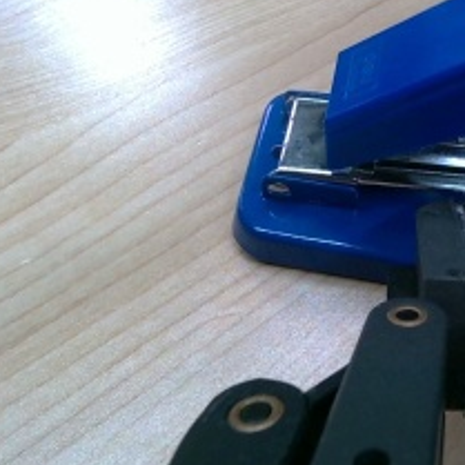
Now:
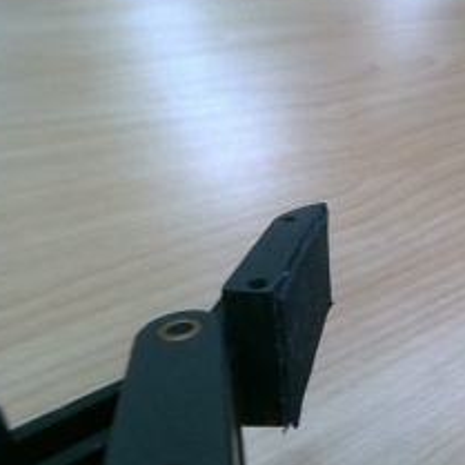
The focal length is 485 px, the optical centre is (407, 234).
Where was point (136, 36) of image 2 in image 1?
out of view
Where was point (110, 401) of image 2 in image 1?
on the gripper
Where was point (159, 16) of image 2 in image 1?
out of view
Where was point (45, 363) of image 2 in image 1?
out of view
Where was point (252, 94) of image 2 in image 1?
out of view
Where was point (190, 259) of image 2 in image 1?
out of view
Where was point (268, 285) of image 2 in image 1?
on the gripper
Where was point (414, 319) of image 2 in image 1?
[60, 417]
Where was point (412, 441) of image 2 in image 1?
out of view
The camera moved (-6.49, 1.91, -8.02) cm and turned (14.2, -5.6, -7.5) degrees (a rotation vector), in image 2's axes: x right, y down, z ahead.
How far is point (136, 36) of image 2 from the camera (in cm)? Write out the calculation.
In image 1: out of view, so can't triangulate
Depth by eye ~ 27.4 cm
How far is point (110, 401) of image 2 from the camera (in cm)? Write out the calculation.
In image 1: it moves with the camera, so can't triangulate
Depth by eye ~ 6.6 cm
